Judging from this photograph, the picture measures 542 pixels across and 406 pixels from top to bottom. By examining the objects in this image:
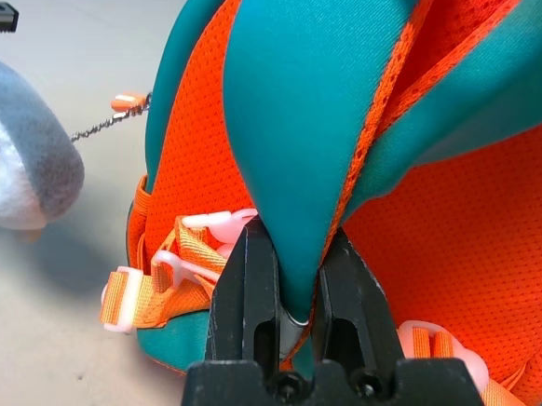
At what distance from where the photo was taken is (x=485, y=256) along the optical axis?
0.478ft

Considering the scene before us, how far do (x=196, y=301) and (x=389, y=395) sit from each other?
0.10 meters

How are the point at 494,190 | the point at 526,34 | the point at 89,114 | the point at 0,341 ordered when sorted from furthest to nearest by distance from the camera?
the point at 89,114
the point at 0,341
the point at 494,190
the point at 526,34

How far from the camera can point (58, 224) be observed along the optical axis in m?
0.28

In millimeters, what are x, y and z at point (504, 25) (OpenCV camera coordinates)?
(44, -33, 69)

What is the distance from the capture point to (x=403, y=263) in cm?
15.4

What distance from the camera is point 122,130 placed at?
0.41 m

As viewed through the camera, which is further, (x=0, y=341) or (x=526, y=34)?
(x=0, y=341)

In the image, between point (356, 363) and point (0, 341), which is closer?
point (356, 363)

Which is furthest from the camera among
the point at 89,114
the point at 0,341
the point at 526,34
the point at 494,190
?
the point at 89,114

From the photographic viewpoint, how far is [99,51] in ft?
1.88

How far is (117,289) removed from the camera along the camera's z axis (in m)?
0.16

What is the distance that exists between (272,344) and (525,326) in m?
0.13

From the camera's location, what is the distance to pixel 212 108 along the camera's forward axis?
0.15 meters

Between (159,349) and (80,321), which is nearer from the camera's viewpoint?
(159,349)

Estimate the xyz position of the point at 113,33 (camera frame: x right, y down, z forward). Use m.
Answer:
(-0.289, -0.311, 0.656)

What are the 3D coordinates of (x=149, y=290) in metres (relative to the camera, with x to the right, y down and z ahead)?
(-0.054, 0.039, 0.161)

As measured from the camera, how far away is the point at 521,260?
0.14 m

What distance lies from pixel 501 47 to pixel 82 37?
0.69 metres

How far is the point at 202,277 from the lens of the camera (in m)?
0.14

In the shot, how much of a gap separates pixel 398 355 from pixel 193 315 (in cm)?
10.1

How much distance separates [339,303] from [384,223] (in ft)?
0.23

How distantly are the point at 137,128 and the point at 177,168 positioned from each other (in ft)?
0.95
